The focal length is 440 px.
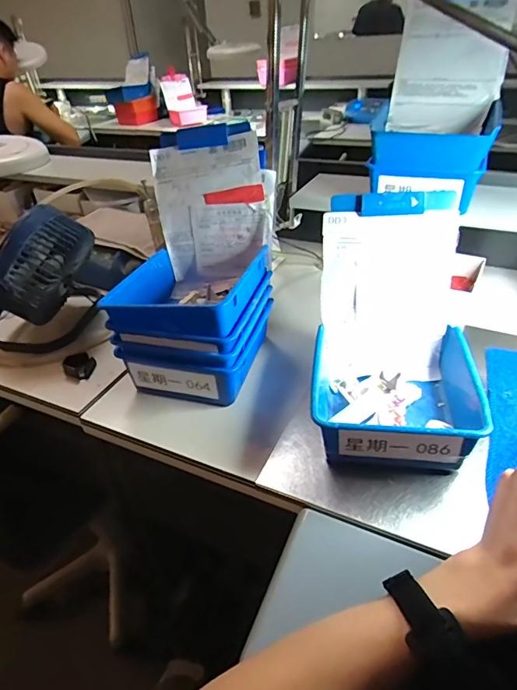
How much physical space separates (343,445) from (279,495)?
0.08m

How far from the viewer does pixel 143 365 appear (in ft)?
1.71

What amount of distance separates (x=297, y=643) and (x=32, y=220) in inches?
22.39

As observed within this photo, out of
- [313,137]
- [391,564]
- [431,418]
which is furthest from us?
[313,137]

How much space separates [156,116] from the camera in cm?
206.9

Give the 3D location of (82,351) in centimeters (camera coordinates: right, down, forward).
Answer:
(-25.1, 0.9, 63.0)

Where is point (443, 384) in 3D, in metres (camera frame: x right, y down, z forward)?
(0.219, 0.047, 0.521)

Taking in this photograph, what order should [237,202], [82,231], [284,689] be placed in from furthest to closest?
[82,231] → [237,202] → [284,689]

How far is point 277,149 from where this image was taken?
2.224ft

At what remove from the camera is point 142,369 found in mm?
524

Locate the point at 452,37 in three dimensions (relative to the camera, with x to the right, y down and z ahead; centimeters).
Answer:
(26.0, -41.2, 59.0)

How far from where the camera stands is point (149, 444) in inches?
19.25

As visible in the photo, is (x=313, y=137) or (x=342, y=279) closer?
(x=342, y=279)

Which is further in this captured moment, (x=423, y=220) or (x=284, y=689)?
(x=423, y=220)

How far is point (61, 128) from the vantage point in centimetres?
191.3

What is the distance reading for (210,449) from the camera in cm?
47.9

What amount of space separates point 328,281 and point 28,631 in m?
1.14

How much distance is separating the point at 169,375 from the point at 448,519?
0.38 meters

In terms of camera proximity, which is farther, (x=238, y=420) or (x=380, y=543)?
(x=238, y=420)

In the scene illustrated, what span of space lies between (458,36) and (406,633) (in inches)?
27.06

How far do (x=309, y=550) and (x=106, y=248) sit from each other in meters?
0.59

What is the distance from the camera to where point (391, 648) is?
0.28 m

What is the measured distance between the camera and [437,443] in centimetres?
39.9
